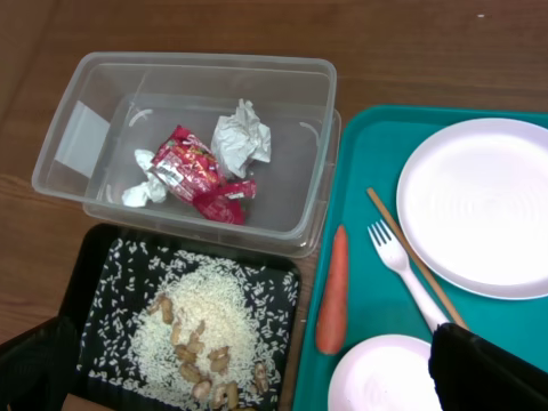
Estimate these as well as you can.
**Question:** Looking at the image, are the gripper's fingertips to the left or to the right of the plate seen at (507, 211)?
**Answer:** left

**Question:** In the photo, does the plate seen at (507, 211) lie right or left of the orange carrot seen at (331, 324)?
**Answer:** right

**Question:** If the robot picked up the plate seen at (507, 211), which horizontal direction would it need to carry it to reach the white fork seen at (389, 250)?
**Answer:** left

**Question:** With the black tray seen at (90, 388) as the goal, is the required motion of the plate seen at (507, 211) to the left or to the right in the image?
**Answer:** left

**Question:** Does forward motion of 8.4 cm put the gripper's fingertips on the far side of the point level with the orange carrot seen at (331, 324)? (yes/no)
**Answer:** no

**Question:** Would going 16 cm forward leave the gripper's fingertips short of the white fork seen at (389, 250)? (yes/no)
**Answer:** yes

**Question:** Does 40 cm of forward motion overshoot the plate seen at (507, 211), in terms of where the gripper's fingertips end up? (yes/no)
**Answer:** yes

